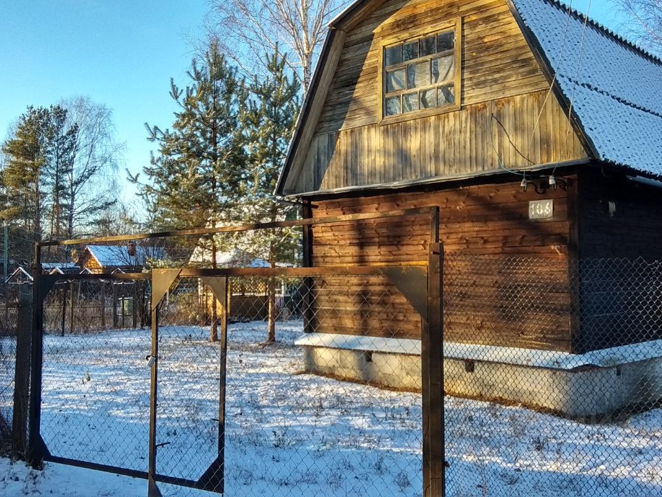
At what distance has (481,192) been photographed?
32.5ft

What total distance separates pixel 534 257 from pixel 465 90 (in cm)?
301

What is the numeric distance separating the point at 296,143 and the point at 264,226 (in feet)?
23.2

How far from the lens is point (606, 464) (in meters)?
6.46

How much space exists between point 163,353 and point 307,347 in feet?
12.9

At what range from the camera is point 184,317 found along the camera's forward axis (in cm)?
2032

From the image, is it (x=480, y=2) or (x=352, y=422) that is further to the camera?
(x=480, y=2)

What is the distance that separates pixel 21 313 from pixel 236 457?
2796 mm

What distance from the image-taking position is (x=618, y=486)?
5.85m

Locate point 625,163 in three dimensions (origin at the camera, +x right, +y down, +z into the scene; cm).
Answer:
(423, -122, 855)

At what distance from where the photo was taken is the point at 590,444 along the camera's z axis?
23.9ft

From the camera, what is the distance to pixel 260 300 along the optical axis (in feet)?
90.8

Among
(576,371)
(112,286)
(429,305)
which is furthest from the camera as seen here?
(112,286)

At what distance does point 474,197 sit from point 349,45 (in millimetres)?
4155

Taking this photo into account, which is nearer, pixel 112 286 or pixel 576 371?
pixel 576 371

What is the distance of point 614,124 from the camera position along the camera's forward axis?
30.5ft

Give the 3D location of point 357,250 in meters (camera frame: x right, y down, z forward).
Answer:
(0.52, 0.05, 11.66)

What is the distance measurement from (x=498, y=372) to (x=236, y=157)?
10.4 m

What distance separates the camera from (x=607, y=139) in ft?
28.4

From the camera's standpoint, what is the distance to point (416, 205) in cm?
1092

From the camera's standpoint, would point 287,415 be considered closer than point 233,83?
Yes

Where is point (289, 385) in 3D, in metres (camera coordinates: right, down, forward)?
(-0.74, 2.48, 10.70)

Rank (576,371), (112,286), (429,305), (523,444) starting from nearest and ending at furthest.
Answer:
(429,305), (523,444), (576,371), (112,286)
